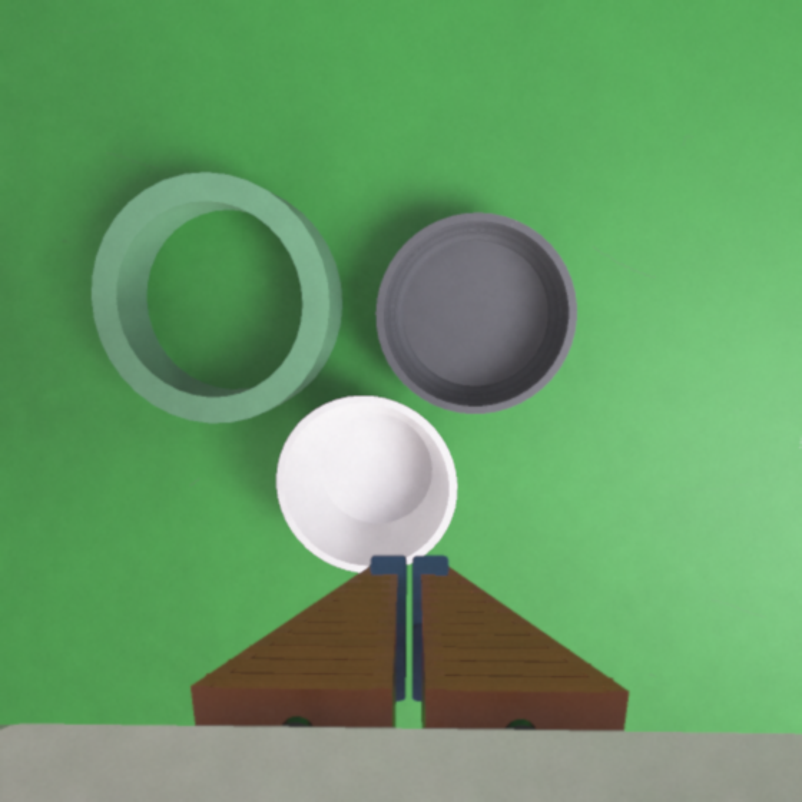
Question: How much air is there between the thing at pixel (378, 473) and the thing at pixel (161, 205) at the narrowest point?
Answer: About 0.5 inches.

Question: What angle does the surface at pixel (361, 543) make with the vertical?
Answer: About 19 deg.

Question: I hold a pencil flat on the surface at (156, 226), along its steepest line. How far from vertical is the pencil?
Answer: About 1 deg.

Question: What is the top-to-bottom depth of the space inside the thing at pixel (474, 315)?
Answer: About 0.7 inches.

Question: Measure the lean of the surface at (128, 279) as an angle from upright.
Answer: About 0 deg.

